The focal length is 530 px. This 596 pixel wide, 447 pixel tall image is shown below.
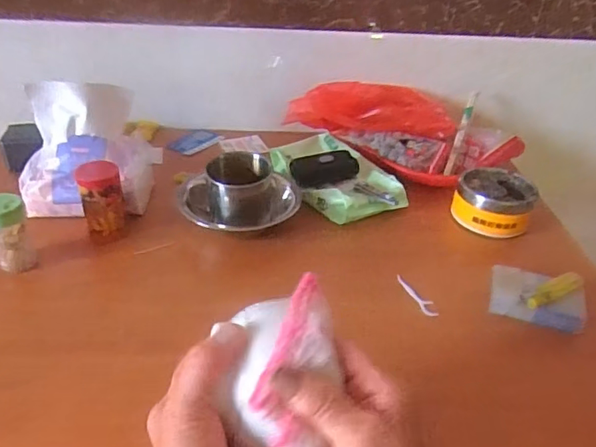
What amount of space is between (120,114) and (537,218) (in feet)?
1.866

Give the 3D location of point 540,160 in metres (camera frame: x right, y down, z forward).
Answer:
(0.470, -0.122, 1.026)

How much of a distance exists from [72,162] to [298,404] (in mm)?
482

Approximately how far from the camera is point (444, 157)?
2.643ft

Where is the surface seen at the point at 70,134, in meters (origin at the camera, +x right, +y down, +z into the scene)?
(-0.285, -0.112, 0.663)

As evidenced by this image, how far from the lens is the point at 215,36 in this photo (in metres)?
0.888

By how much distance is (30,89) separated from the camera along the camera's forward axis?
25.21 inches

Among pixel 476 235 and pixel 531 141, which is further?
pixel 531 141

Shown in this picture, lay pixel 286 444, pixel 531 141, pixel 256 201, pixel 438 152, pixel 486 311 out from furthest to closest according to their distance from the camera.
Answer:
pixel 531 141
pixel 438 152
pixel 256 201
pixel 486 311
pixel 286 444

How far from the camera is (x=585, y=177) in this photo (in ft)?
3.458

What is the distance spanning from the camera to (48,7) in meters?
0.811

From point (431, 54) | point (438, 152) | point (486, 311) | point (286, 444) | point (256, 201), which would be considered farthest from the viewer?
point (431, 54)

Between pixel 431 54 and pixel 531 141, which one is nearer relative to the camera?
pixel 431 54

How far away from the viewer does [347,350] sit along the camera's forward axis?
324 millimetres

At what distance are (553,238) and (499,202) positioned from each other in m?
0.083

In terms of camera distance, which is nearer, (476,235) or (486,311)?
(486,311)

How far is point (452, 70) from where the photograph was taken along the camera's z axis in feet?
2.922

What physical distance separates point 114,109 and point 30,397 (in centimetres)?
36.7

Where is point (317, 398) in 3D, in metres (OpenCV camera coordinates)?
(0.011, 0.097, 0.295)

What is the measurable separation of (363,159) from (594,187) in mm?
572

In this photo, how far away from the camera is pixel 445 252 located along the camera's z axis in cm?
66.6

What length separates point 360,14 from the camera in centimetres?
82.6

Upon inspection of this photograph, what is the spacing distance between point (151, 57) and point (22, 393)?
2.068 ft
